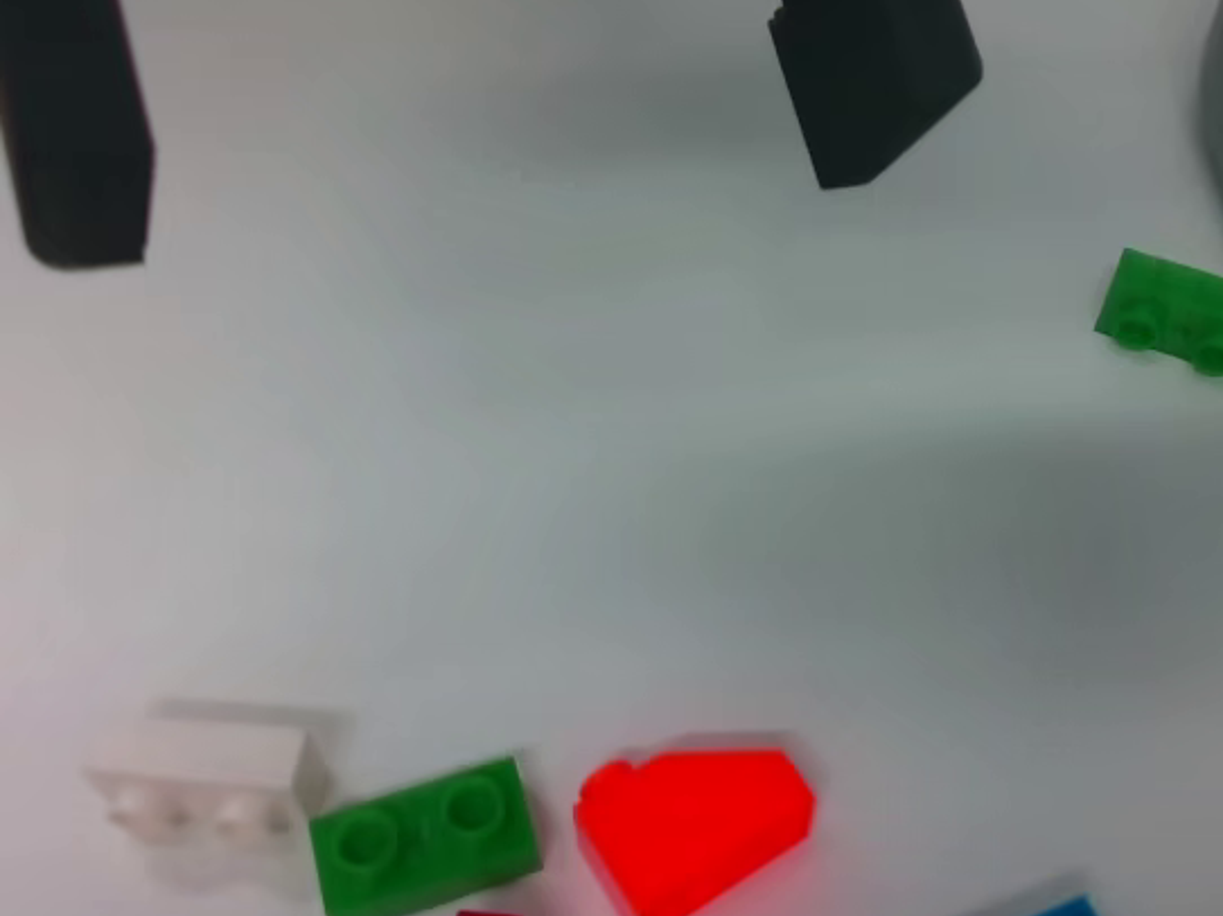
The green block at (418,847) — how wide is it in reality?
1.7 cm.
Please tell me how long the green block at (418,847) is.
3.0 cm.
How far is the green block at (418,847) from where the picture was taken?
19.8 cm.
